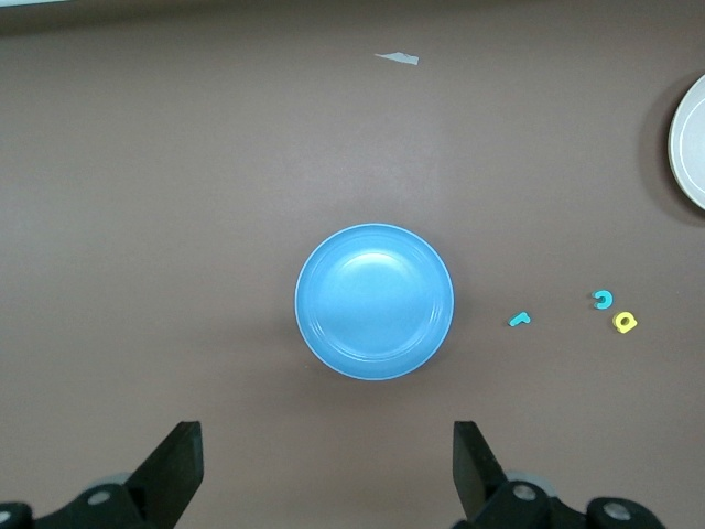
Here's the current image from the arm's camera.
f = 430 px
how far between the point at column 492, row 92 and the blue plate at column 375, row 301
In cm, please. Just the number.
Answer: 30.1
